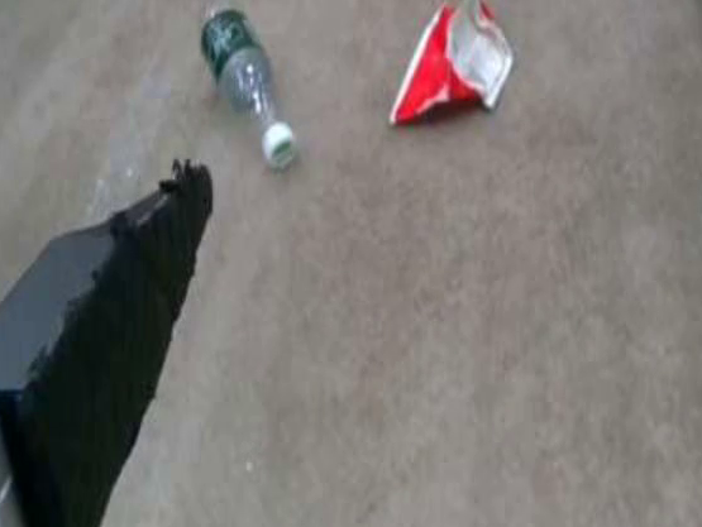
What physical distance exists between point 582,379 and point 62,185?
0.529 m

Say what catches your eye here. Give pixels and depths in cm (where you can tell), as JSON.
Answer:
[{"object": "clear bottle", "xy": [244, 80]}, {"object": "red-white wrapper", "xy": [454, 65], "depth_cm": 60.1}]

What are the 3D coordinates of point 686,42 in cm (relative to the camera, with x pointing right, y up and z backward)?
(36.3, 17.9, -61.9)

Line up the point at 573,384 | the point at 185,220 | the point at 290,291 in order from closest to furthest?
the point at 185,220 → the point at 573,384 → the point at 290,291

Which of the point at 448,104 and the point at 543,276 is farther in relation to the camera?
the point at 448,104

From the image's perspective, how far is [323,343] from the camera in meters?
0.508

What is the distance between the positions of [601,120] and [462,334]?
0.234 meters

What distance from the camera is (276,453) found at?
0.466 m

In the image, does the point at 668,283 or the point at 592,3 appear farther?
the point at 592,3

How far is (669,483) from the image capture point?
40.0cm

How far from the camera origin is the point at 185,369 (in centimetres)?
51.8

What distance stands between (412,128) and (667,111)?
25.2 cm

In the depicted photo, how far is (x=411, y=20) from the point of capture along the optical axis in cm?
71.9

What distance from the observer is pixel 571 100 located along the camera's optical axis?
601 millimetres

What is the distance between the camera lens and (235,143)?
0.653 meters

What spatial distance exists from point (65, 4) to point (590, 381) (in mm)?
779

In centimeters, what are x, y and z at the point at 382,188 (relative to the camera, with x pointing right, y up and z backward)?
(3.2, 5.4, -58.4)

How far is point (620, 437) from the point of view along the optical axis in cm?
42.2
